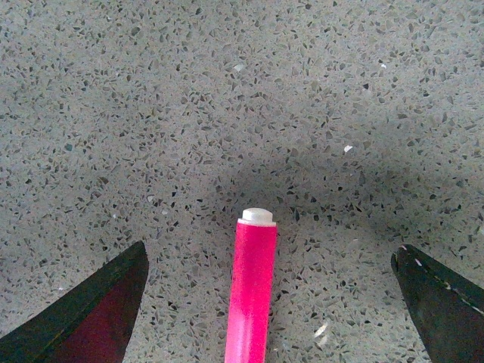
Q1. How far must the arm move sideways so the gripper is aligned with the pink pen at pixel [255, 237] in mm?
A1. 3 millimetres left

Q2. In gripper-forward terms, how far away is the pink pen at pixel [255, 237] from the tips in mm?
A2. 10 millimetres

